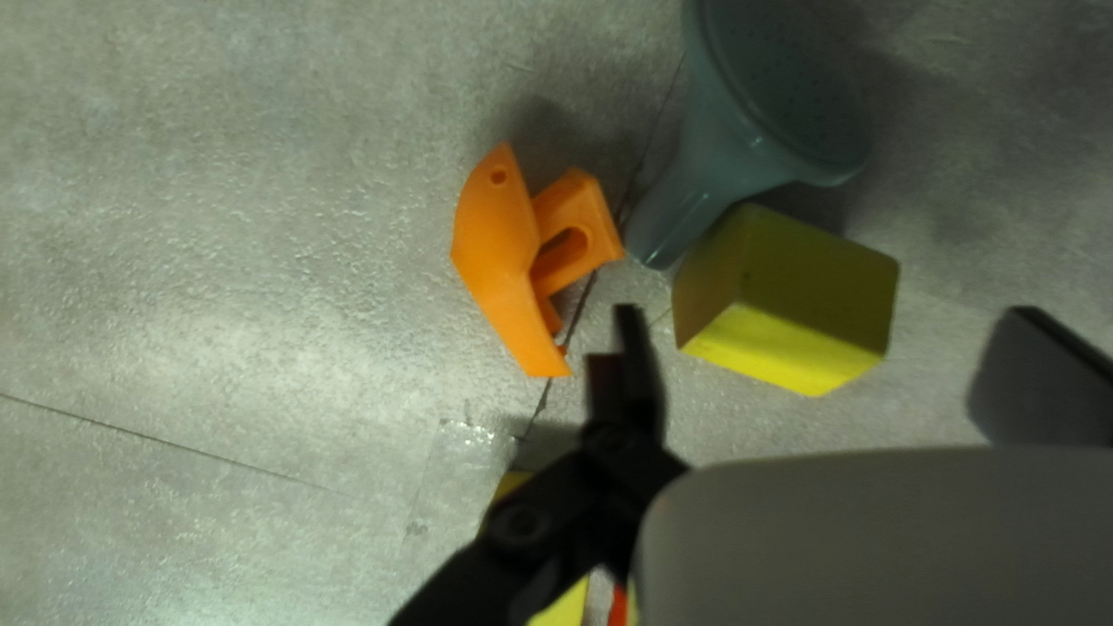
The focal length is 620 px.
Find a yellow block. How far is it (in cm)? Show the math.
Position in the image: (788, 295)
Endpoints: (680, 264), (888, 340)
Span in pixels = sqrt((888 - 680)**2 + (340 - 264)**2) = 221 px
True span ~ 5.2 cm
Depth = focal length * true span / span in pixels = 620 * 5.2 / 221 = 14.6 cm
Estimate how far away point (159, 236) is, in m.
0.17
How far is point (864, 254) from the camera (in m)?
0.14
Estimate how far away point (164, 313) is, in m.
0.18
